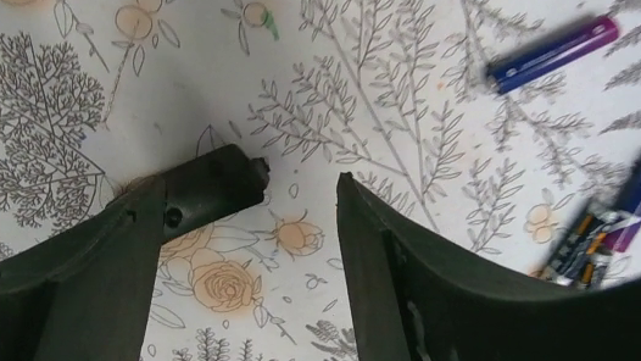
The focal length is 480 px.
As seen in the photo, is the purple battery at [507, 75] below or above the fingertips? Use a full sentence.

The purple battery at [507, 75] appears above the fingertips in the photo.

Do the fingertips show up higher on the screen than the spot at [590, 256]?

Yes.

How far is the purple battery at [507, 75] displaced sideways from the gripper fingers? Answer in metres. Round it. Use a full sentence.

The side-to-side move that centers the gripper on the purple battery at [507, 75] is 0.09 m right.

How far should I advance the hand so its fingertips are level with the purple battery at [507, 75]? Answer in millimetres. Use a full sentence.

The forward offset of the purple battery at [507, 75] from the gripper's fingertips along the gripper's pointing direction is 38 mm.

